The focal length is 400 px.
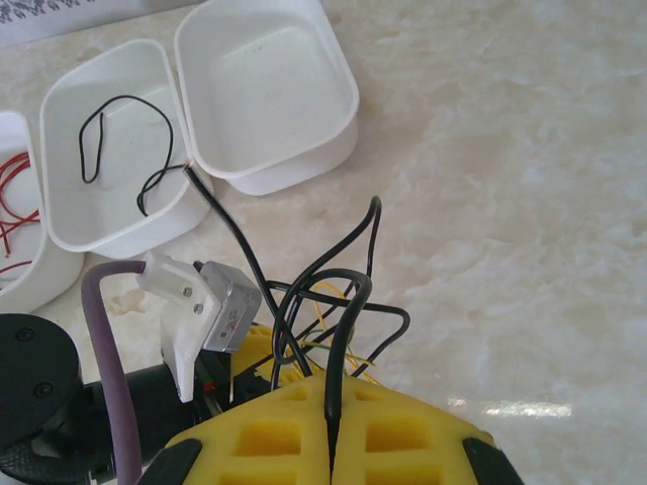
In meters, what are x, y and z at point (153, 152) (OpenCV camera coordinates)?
(-0.202, -0.112, 0.468)

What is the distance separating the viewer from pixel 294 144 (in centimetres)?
42.5

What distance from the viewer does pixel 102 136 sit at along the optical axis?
1.619ft

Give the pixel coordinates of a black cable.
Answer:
(348, 320)

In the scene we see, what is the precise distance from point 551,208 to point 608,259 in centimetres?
5.9

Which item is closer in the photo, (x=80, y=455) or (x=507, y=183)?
(x=80, y=455)

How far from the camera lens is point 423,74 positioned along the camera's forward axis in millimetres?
421

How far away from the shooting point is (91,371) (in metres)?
0.392

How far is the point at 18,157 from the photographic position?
512 millimetres

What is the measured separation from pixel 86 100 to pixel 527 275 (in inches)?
20.76

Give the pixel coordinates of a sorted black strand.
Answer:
(125,96)

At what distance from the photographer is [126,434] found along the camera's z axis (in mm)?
130

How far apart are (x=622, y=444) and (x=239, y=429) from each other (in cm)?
32.2

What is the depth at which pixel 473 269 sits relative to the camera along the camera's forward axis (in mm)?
340

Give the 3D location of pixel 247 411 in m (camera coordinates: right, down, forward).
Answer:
(-0.014, 0.030, 0.073)

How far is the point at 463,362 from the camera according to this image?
0.316 metres

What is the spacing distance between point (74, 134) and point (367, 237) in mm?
378

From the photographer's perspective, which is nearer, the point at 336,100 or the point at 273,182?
the point at 273,182

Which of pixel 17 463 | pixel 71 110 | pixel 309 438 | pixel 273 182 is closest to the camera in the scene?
pixel 309 438
